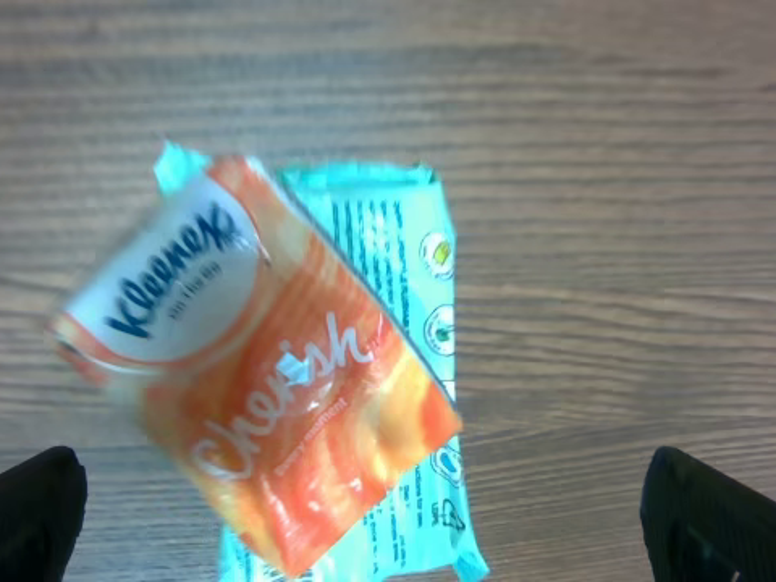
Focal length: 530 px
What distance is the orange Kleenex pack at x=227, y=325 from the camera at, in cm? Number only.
9.8
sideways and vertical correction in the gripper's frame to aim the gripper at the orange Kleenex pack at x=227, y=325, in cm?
2.3 left; 2.4 up
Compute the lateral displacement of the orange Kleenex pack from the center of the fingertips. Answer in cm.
2.3 left
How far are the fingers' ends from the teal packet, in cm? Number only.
6.5
